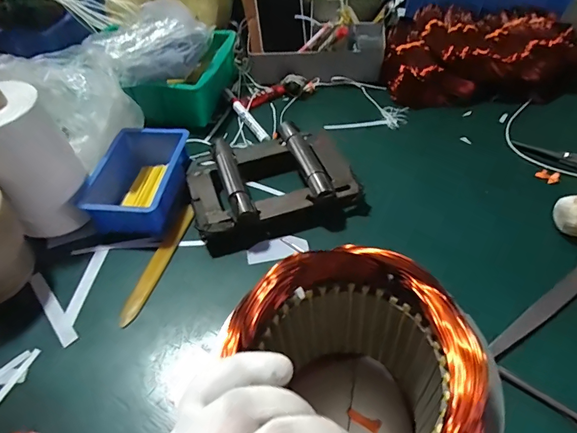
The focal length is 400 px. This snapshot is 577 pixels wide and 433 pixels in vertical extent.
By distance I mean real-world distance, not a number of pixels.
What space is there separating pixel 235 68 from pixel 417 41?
31.2 centimetres

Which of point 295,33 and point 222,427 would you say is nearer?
point 222,427

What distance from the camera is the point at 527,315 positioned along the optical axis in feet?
1.291

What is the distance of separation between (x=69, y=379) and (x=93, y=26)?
2.156 feet

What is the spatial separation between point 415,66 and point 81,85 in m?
0.493

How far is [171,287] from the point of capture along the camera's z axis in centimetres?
45.1

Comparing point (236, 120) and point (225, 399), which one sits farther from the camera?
point (236, 120)

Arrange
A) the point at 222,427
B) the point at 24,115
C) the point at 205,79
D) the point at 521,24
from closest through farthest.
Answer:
1. the point at 222,427
2. the point at 24,115
3. the point at 205,79
4. the point at 521,24

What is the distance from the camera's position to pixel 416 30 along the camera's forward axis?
2.254 ft

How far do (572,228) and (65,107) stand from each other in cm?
70.8

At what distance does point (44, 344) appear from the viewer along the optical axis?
407 millimetres

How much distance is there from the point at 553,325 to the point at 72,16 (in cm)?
86.9

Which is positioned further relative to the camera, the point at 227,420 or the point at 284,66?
the point at 284,66

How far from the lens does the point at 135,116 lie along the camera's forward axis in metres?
0.562

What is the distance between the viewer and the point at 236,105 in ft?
2.114

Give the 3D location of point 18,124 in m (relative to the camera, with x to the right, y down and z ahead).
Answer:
(-0.281, -0.096, 0.420)

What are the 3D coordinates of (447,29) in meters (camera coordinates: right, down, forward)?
(0.255, -0.300, 0.646)

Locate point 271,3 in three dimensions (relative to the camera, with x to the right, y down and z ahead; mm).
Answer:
(-27, -343, 652)

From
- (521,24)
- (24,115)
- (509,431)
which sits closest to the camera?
(509,431)

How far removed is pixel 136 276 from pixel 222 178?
151 mm

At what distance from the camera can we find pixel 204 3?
2.423 feet

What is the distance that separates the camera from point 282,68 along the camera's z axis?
740 millimetres

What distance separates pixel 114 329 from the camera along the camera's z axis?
1.371ft
